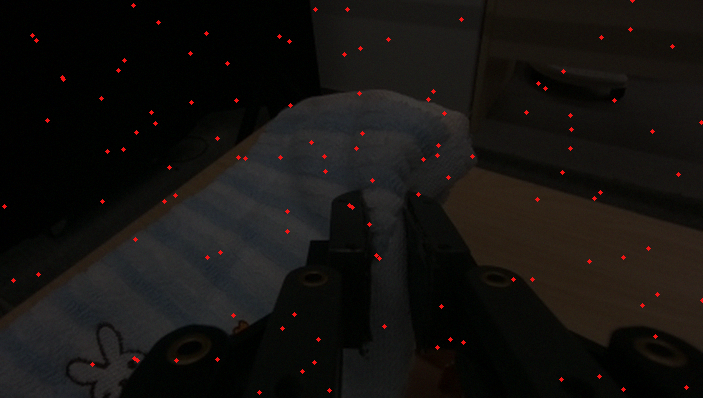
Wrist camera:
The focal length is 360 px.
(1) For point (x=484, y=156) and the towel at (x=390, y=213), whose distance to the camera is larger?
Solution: point (x=484, y=156)
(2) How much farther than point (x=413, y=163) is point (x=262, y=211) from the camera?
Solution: approximately 2.5 cm
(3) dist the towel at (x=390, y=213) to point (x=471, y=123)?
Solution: approximately 141.5 cm
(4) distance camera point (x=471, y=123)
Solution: approximately 140.3 cm
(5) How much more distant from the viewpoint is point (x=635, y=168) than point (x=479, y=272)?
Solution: approximately 112.5 cm
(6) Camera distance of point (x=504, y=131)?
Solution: approximately 141.2 cm
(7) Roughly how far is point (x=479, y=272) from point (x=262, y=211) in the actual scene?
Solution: approximately 9.6 cm
